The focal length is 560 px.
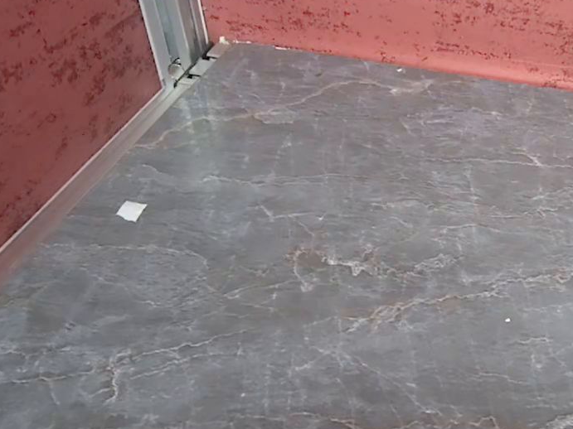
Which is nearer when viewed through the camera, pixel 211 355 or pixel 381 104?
pixel 211 355

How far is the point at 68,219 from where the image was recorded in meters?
0.332

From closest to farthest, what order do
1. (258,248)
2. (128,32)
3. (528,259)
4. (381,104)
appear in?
(528,259) < (258,248) < (381,104) < (128,32)

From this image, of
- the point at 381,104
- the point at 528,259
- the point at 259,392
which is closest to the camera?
the point at 259,392

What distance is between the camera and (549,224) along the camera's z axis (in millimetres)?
281

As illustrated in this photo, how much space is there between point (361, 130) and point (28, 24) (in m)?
0.206

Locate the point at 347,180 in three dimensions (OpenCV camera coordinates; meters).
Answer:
(0.038, -0.019, 0.328)

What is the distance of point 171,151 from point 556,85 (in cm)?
27.0

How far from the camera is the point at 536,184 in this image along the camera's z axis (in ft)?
0.998

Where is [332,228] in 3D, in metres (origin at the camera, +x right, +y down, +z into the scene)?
(0.027, 0.007, 0.300)

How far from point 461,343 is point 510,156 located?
0.459 ft

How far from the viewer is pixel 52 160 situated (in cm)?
41.4

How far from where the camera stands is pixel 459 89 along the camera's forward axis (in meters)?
0.389

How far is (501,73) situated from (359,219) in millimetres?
189

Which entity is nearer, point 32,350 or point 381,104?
point 32,350

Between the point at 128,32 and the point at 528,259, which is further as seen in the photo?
the point at 128,32

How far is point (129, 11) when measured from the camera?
0.451 metres

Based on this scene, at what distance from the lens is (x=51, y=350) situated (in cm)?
26.8

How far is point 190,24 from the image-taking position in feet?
1.607

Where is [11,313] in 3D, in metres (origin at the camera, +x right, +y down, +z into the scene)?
(-0.116, 0.041, 0.287)

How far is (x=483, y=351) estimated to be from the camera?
23.0 cm

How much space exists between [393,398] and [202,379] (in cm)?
7.8

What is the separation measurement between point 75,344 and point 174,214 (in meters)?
0.081
